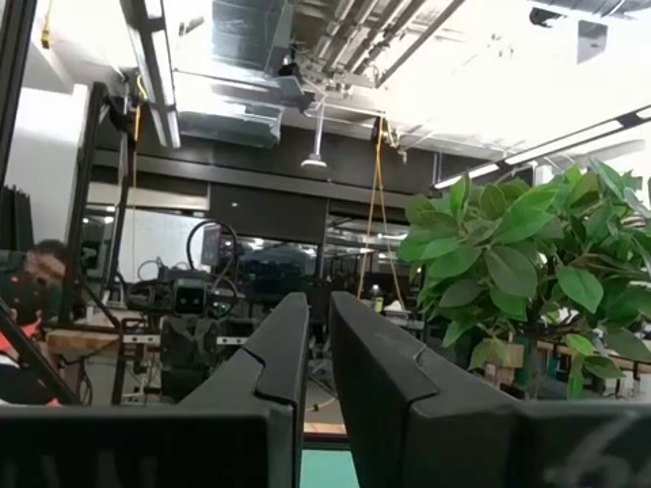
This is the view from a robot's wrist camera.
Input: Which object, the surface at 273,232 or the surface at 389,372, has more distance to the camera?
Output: the surface at 273,232
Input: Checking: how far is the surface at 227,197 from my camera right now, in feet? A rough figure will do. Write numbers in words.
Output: fifteen feet
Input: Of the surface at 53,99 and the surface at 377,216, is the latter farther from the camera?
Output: yep
